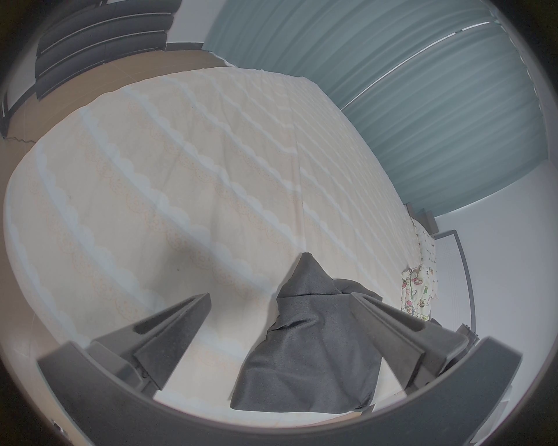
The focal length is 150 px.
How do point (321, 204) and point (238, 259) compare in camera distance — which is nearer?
point (238, 259)

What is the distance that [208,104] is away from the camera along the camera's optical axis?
0.653 ft

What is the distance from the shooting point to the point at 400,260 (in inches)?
21.16

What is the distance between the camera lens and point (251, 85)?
0.30 meters

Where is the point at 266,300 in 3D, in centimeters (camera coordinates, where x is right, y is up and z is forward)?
(-1.3, -8.7, 15.7)

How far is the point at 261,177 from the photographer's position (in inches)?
8.44

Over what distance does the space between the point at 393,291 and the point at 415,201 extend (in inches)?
66.72

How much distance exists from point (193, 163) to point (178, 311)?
15.9 centimetres

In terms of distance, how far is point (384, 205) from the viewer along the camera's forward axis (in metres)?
0.61

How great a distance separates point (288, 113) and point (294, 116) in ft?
0.11

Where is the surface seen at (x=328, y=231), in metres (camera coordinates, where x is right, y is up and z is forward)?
(0.092, -0.017, 0.266)

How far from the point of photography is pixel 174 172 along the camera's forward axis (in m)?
0.14

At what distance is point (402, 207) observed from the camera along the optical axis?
1050 mm

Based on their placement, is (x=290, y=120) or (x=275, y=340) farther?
(x=290, y=120)

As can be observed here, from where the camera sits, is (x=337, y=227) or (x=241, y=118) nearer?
(x=241, y=118)

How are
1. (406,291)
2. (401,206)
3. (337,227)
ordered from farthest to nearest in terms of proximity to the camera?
(401,206) → (406,291) → (337,227)

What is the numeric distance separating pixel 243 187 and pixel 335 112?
2.964 feet

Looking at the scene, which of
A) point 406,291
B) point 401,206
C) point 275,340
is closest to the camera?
point 275,340

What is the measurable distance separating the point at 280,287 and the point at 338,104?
1.53 m

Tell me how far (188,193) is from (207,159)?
57mm

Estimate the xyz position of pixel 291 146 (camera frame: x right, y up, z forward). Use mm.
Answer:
(28, 157, 289)

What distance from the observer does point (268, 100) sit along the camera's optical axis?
1.036 feet

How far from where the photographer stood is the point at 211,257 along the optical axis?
13.9 cm
